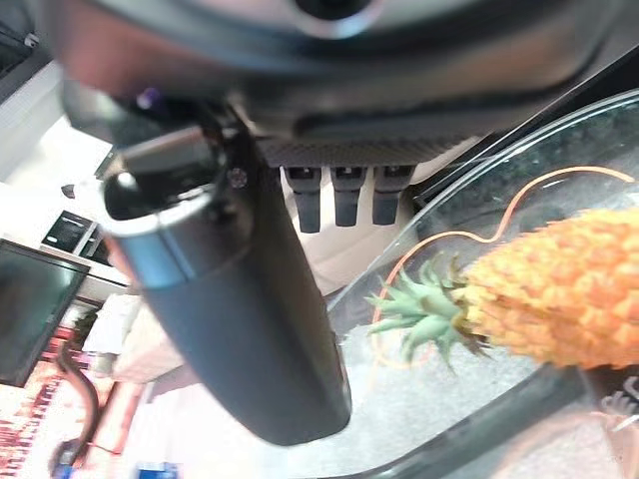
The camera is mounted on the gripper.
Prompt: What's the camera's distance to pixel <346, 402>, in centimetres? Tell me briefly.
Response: 8.6 cm, roughly.

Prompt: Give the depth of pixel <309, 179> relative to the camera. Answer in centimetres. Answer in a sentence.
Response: That's 12.6 cm.

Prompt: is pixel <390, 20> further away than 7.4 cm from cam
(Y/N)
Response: N

